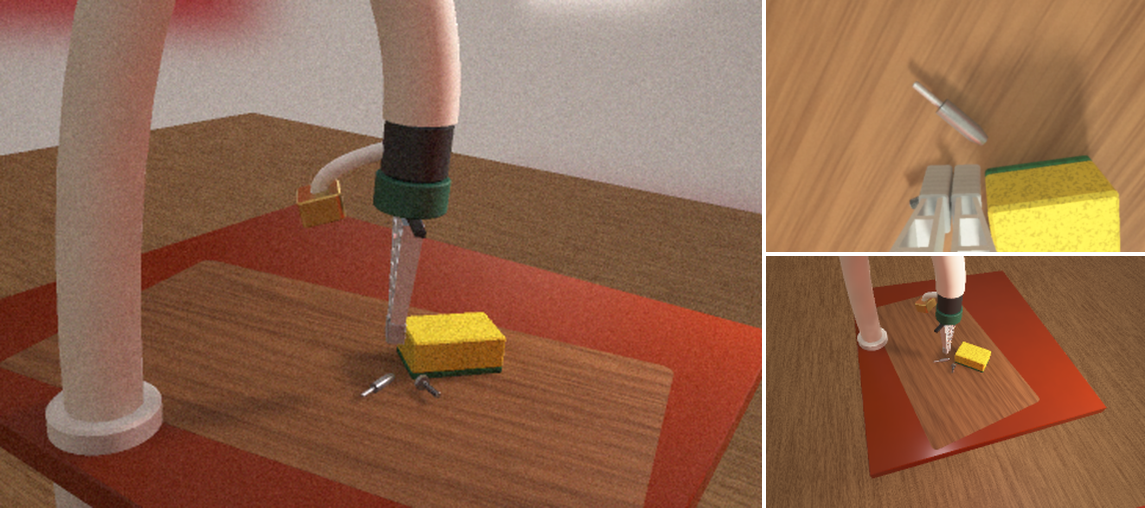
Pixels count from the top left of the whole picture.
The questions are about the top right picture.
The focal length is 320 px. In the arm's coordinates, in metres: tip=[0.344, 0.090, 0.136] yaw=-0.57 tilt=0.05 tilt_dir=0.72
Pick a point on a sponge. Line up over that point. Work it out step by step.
Sponge: pixel (1056, 230)
Spot straight below the gripper: (959, 133)
Gap right in the image ≈ 0.045 m
Gap up in the image ≈ -0.033 m
Image right, in the arm's axes = (cos(yaw), sin(yaw)) = (cos(-0.57), sin(-0.57)) = (0.842, -0.540)
Image up, in the arm's axes = (-sin(yaw), cos(yaw)) = (0.540, 0.842)
Move = gap right × image right + gap up × image up = 0.045 × (0.842, -0.540) + (-0.033) × (0.540, 0.842) = (0.020, -0.052) m
New position = tip + move = (0.344, 0.090) + (0.020, -0.052) = (0.364, 0.038) m
Distance to move = √(0.020² + (-0.052)²) = 0.056 m
Lined up before the move (within 0.02 m)? 0.056 ≥ 0.02, so no
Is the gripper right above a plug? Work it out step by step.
Plug: pixel (954, 116)
Spot straight below the gripper: (959, 133)
Gap right in the image ≈ -0.001 m
Gap up in the image ≈ 0.013 m
Image right, in the arm's axes = (cos(yaw), sin(yaw)) = (cos(-0.57), sin(-0.57)) = (0.842, -0.540)
Image up, in the arm's axes = (-sin(yaw), cos(yaw)) = (0.540, 0.842)
Move = gap right × image right + gap up × image up = -0.001 × (0.842, -0.540) + 0.013 × (0.540, 0.842) = (0.006, 0.011) m
New position = tip + move = (0.344, 0.090) + (0.006, 0.011) = (0.350, 0.101) m
Distance to move = √(0.006² + 0.011²) = 0.013 m
Lined up (within 0.02 m)? 0.013 < 0.02, so yes
